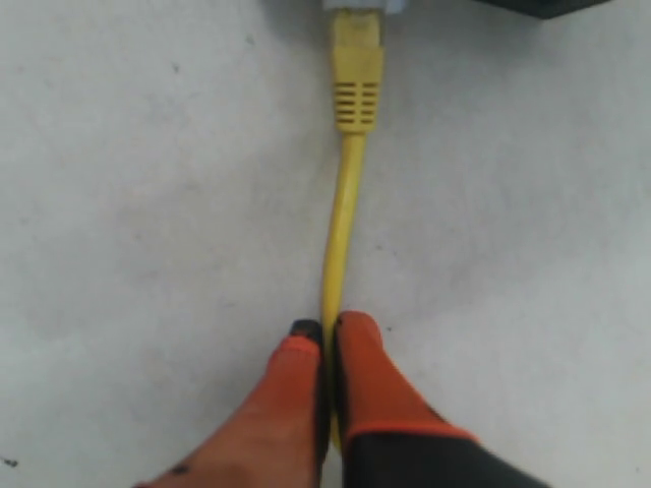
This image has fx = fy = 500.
> Would the spot at (454, 206) be more than 30 centimeters from the camera in this shot?
no
> Would the spot at (49, 24) be more than 6.1 centimeters from the camera in this shot?
yes
> Would the spot at (124, 308) be more than 8 centimeters from the camera in this shot?
yes
